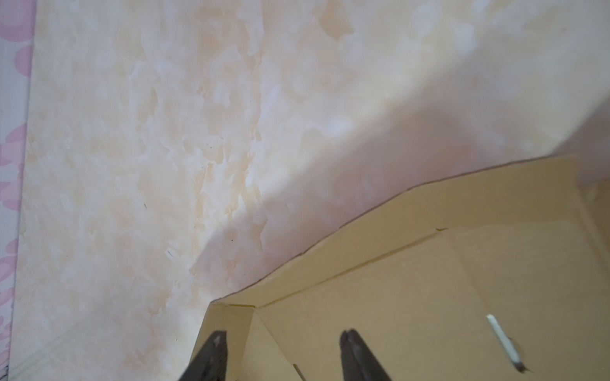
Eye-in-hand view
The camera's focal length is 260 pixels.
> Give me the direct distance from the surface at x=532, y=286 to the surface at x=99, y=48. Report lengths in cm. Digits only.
34.0
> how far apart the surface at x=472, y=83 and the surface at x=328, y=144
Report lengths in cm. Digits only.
7.8
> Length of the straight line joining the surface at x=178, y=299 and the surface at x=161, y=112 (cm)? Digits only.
17.1
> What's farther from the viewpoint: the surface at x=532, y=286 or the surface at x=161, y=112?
surface at x=161, y=112
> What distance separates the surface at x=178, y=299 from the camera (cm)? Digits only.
25.2
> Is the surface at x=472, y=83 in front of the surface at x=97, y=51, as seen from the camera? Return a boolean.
true
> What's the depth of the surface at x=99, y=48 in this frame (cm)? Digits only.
20.5
